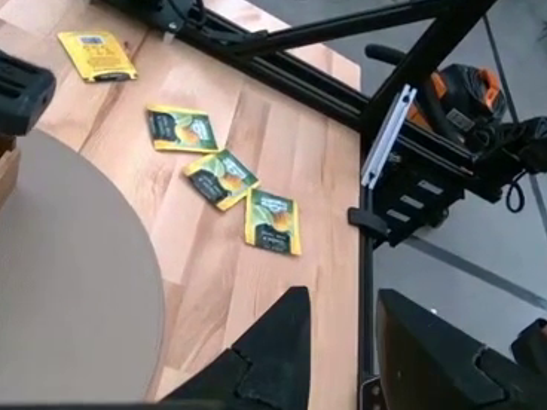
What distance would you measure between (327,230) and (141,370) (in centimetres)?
28.3

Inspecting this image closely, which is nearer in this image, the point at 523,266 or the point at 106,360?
the point at 106,360

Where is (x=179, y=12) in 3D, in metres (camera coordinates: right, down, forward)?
(-0.123, -0.252, 0.651)

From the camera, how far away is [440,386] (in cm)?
6.5

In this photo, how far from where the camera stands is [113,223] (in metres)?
0.46

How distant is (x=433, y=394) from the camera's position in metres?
0.07

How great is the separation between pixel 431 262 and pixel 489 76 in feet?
2.53

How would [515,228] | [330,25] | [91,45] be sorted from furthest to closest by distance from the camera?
[515,228], [330,25], [91,45]

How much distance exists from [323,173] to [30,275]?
0.38 meters

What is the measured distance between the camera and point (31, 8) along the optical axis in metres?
0.57

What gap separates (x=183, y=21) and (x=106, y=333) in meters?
0.43

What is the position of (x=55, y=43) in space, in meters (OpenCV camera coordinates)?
(-0.242, -0.179, 0.558)

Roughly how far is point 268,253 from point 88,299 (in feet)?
0.63

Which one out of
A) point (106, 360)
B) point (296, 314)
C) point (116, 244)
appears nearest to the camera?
point (296, 314)

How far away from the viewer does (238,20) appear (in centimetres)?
75.7

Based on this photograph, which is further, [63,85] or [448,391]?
[63,85]

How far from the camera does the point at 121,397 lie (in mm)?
374

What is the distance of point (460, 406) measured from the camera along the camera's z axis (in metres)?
0.06

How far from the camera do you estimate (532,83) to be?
3641 millimetres

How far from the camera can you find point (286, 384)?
0.07 m

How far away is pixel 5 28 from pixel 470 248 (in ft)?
6.76

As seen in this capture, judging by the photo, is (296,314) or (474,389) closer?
(474,389)

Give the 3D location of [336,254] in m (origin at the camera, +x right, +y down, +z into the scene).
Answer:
(0.076, 0.060, 0.573)
